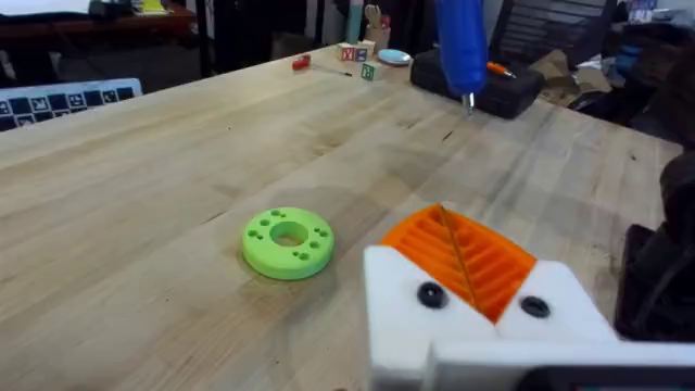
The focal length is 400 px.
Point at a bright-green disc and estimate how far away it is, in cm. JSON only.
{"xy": [288, 240], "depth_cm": 40.3}
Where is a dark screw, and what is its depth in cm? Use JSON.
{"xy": [430, 292], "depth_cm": 11.2}
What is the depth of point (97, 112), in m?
0.569
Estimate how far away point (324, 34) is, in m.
2.723
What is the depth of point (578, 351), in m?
0.086
